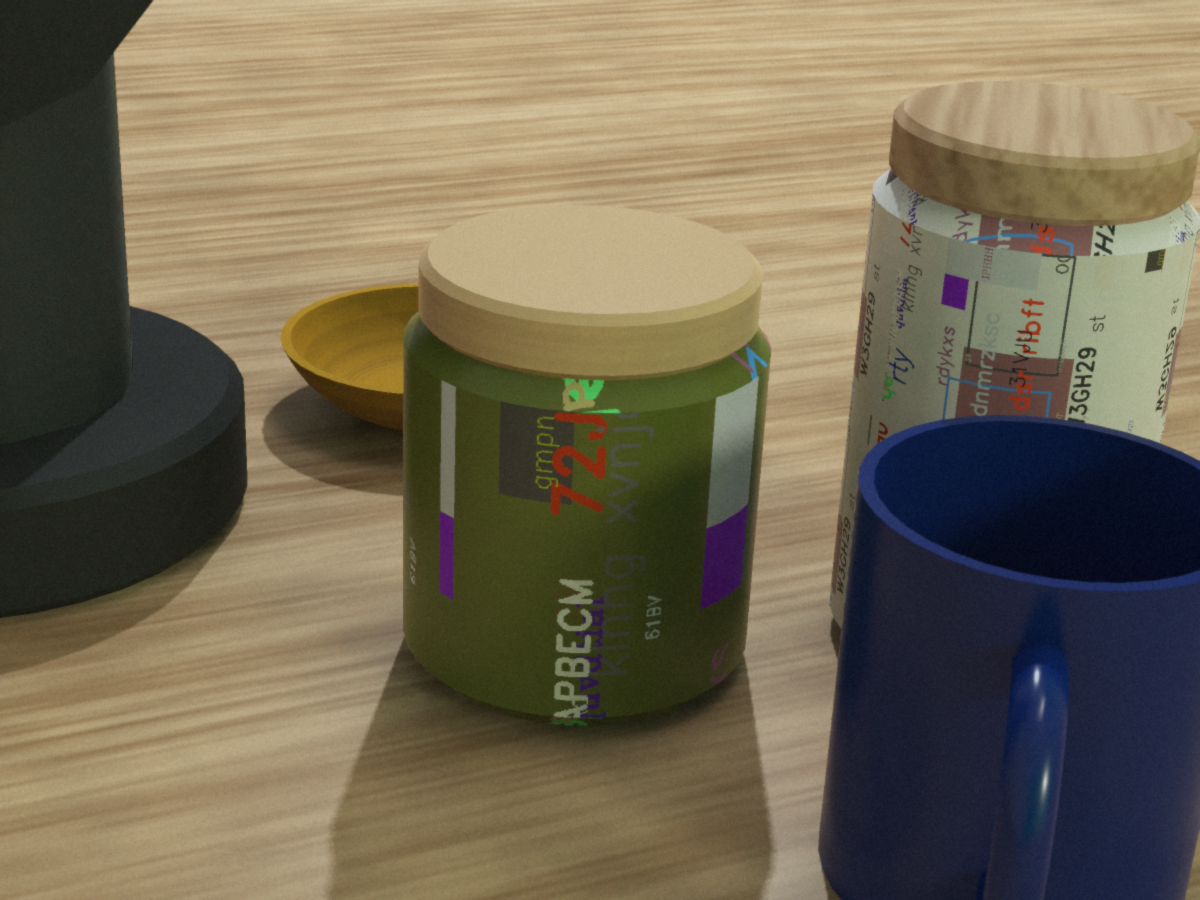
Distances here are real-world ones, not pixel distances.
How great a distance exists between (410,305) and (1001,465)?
277mm

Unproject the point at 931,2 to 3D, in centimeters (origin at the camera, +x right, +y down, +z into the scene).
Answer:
(20.3, -27.4, 119.8)

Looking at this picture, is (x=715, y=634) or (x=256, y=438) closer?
(x=715, y=634)

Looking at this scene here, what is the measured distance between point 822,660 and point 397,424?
0.160 meters

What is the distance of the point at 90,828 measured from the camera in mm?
404

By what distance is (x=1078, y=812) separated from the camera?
0.357 m

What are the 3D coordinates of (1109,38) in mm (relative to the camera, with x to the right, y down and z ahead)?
(294, -237, 1128)

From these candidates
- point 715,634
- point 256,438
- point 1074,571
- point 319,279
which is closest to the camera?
point 1074,571

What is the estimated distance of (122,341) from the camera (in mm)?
516

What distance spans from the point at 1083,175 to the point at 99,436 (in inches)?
9.84

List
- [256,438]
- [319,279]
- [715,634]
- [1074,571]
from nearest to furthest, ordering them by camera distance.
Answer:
1. [1074,571]
2. [715,634]
3. [256,438]
4. [319,279]

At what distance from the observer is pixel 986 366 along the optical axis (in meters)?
0.426

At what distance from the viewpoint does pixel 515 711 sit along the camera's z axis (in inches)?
17.42

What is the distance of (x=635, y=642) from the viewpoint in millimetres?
434

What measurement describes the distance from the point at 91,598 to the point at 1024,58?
730mm

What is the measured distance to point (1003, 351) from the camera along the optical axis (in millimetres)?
424

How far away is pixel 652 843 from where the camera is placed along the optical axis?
1.339 ft

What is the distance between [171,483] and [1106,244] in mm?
235

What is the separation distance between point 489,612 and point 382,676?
4.4 centimetres

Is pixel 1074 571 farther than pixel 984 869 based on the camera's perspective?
Yes

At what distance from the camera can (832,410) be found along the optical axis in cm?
61.9

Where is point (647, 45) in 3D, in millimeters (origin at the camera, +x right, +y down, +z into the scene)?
(26, -220, 1062)
